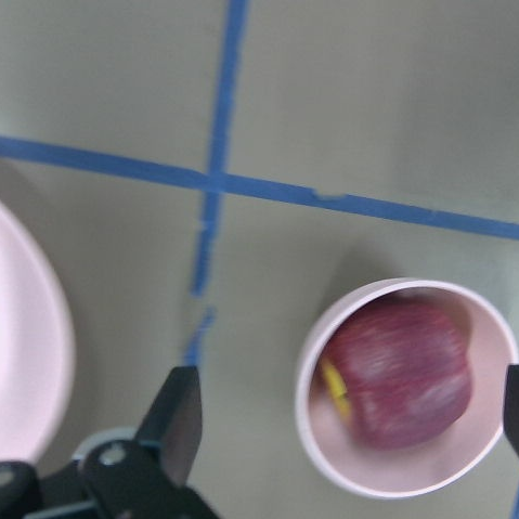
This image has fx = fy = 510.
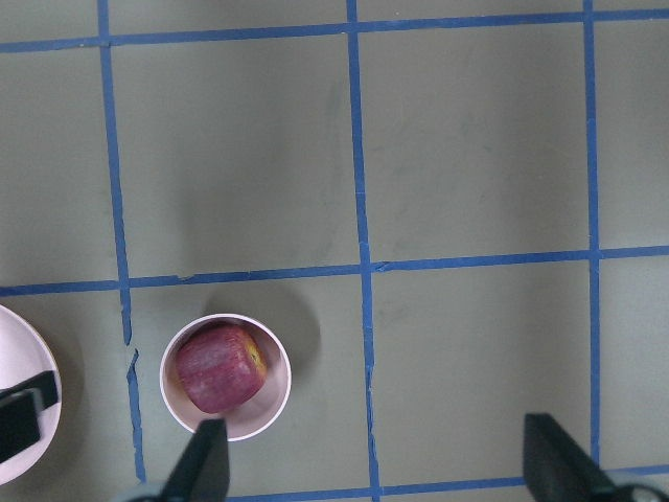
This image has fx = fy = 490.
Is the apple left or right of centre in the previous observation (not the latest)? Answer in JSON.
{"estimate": "right"}

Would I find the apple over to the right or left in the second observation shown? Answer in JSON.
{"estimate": "left"}

